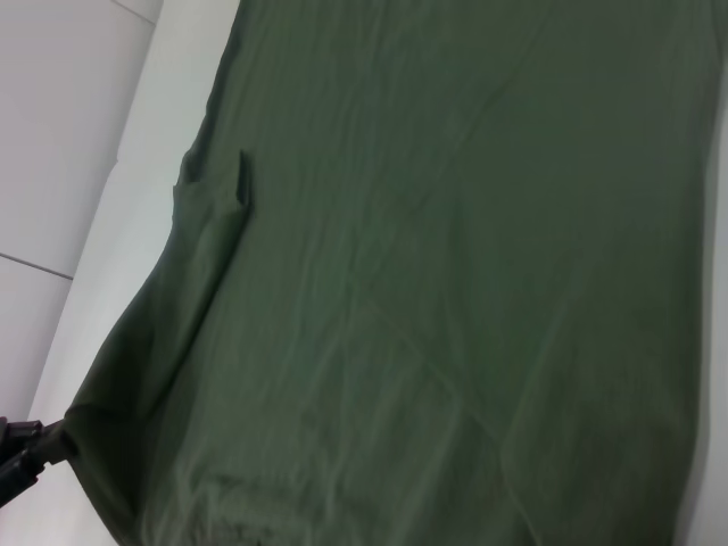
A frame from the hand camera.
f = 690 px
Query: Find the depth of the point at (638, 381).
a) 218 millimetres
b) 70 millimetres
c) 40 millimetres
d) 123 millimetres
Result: a
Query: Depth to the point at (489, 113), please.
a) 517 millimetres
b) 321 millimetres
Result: b
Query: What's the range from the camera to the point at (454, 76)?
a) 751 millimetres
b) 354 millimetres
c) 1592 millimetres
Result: b
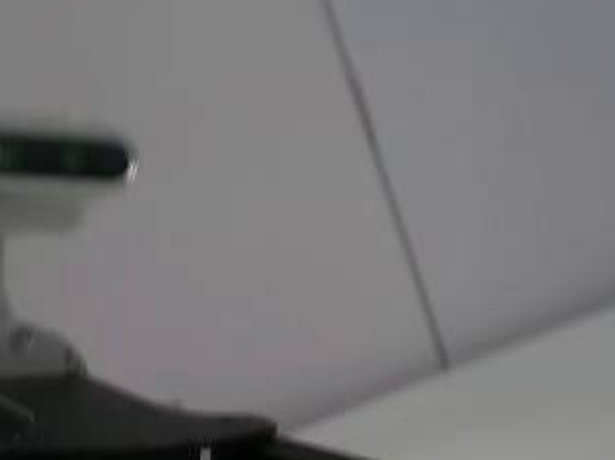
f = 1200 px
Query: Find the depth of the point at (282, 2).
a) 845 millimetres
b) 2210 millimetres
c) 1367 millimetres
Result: a
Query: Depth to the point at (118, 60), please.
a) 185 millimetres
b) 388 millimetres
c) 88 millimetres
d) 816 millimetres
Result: d
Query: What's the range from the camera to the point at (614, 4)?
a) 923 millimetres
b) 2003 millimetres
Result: a
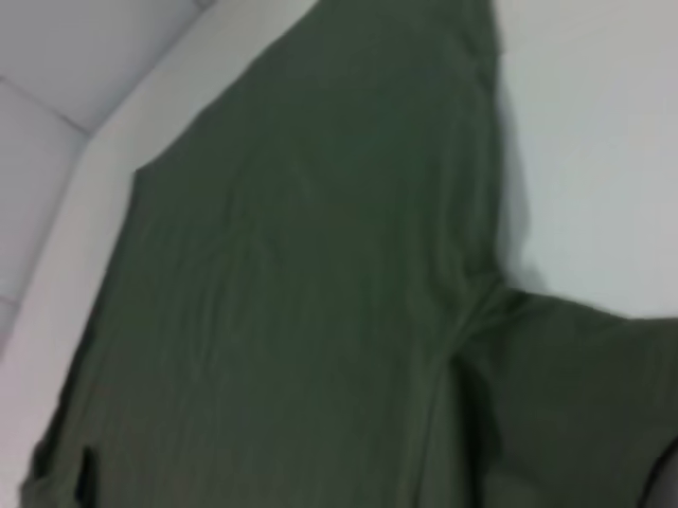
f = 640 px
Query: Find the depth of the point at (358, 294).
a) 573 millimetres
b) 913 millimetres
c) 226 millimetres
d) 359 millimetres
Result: d
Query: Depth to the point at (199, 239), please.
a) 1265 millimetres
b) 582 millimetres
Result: b
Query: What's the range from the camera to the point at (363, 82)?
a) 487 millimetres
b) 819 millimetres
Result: a
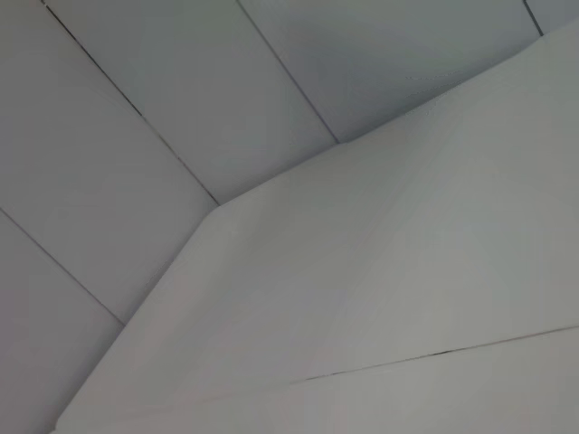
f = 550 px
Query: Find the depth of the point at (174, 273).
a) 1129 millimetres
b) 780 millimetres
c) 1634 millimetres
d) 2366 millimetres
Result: a
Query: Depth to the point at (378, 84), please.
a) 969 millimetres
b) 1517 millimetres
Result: a
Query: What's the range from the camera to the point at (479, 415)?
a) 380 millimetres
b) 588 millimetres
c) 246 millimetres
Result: a
